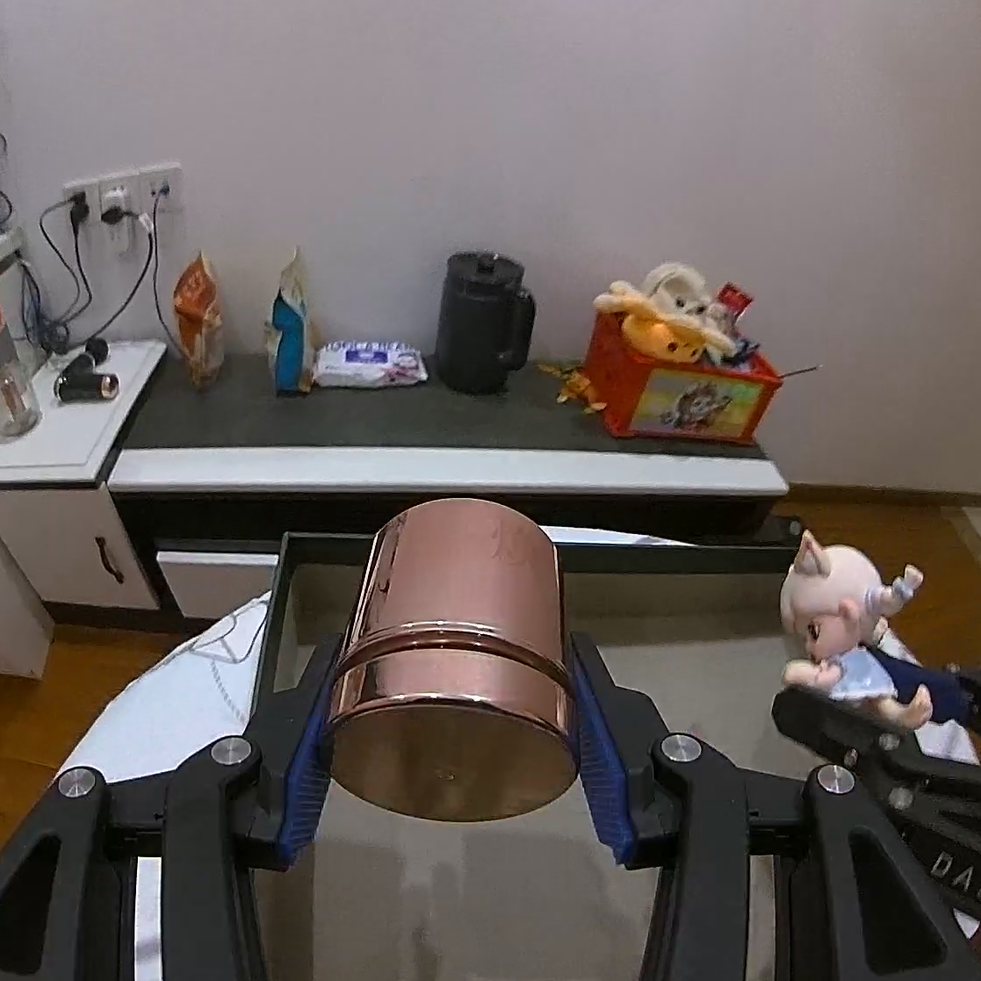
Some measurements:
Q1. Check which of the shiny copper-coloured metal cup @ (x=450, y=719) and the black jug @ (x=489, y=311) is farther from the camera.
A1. Probably the black jug.

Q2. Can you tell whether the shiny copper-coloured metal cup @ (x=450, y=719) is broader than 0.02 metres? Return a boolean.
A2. True

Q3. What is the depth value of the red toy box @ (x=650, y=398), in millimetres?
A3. It's about 867 millimetres away.

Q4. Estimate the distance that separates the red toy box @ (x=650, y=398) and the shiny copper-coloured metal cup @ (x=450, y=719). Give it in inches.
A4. Best guess: 34.9 inches.

